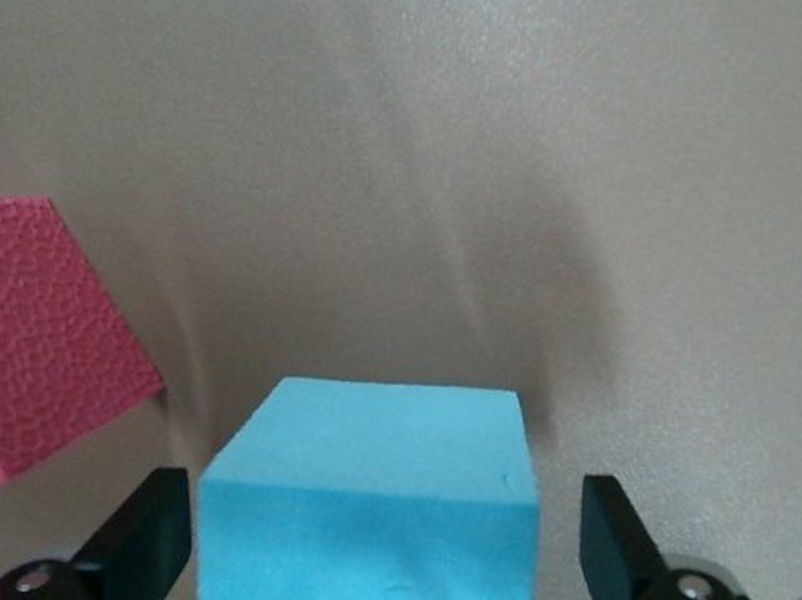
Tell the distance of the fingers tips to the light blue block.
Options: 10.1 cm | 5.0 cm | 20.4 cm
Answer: 5.0 cm
